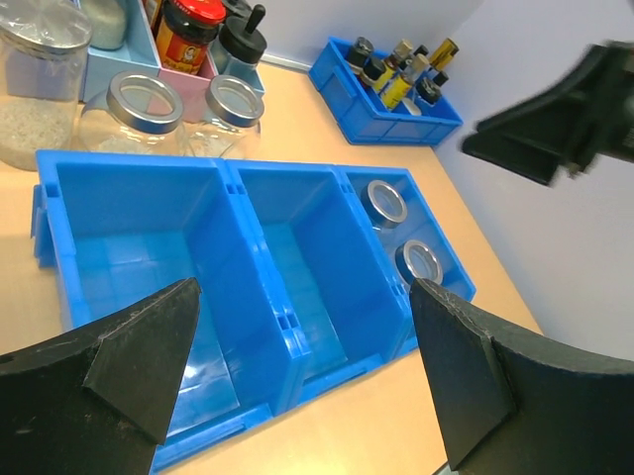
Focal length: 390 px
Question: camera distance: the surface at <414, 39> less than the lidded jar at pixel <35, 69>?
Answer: No.

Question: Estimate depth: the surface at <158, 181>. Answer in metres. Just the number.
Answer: 0.345

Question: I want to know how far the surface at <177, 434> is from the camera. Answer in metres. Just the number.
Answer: 0.299

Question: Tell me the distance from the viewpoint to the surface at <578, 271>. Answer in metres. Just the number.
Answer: 0.758

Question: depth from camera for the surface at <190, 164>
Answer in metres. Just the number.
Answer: 0.348

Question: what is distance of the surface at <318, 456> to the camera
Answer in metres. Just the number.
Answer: 0.393

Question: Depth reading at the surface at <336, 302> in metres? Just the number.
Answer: 0.482

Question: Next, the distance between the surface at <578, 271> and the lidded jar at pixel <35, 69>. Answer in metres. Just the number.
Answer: 0.884

